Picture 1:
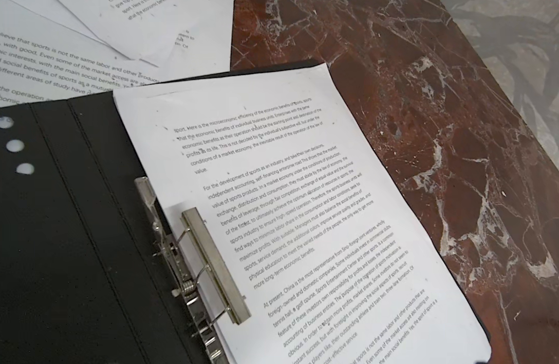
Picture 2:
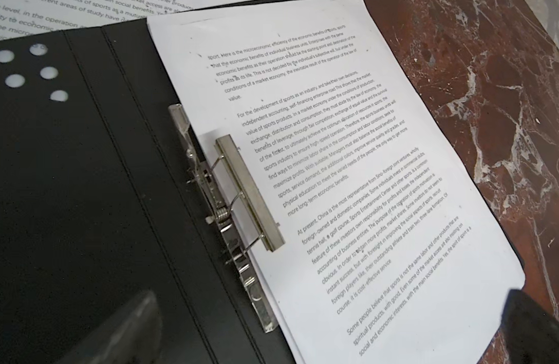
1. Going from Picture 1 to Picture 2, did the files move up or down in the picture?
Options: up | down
up
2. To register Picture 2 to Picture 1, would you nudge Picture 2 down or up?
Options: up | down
down
